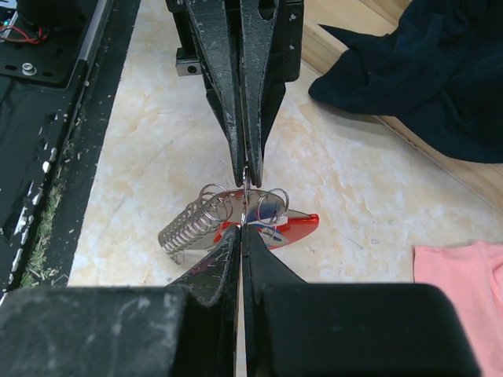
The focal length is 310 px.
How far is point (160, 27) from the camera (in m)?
0.416
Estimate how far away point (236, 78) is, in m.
0.148
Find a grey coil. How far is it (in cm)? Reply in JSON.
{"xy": [201, 217], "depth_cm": 17.6}
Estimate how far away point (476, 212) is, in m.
0.410
